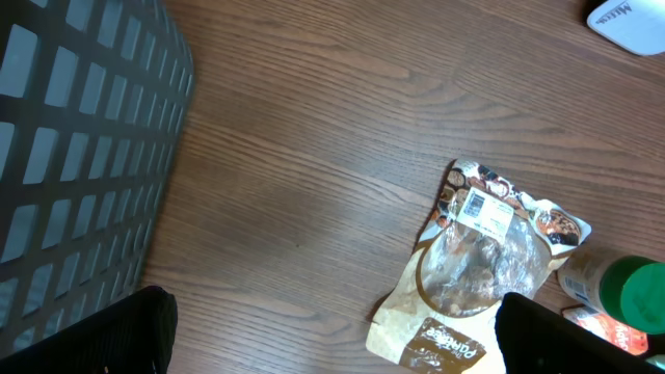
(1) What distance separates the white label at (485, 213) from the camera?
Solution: around 347 mm
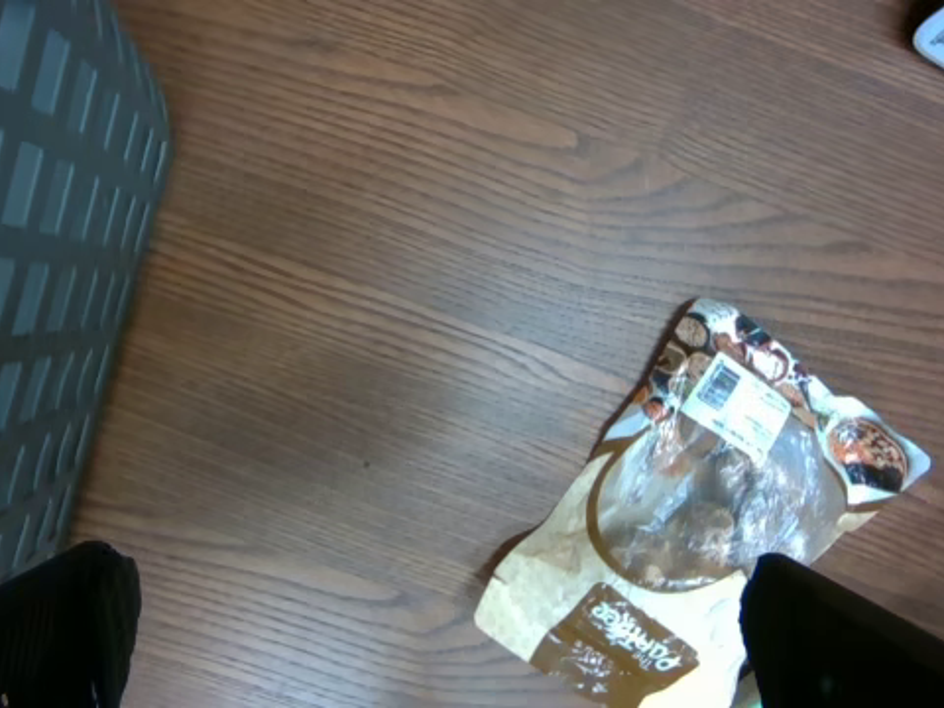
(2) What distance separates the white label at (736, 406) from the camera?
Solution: around 348 mm
